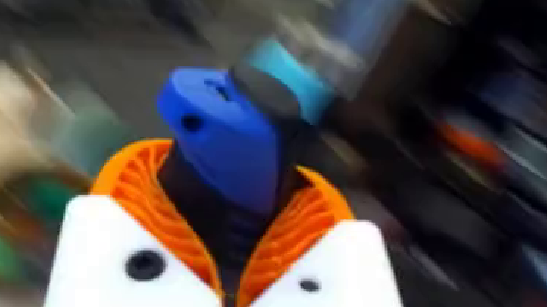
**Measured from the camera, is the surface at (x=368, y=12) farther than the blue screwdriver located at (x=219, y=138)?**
Yes

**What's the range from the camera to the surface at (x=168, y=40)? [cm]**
498.2 centimeters

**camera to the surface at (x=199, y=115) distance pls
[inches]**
6.3 inches

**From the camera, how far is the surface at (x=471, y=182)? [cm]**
297.3 centimeters

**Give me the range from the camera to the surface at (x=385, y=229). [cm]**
304.0 centimeters

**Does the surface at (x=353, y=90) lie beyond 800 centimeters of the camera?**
No

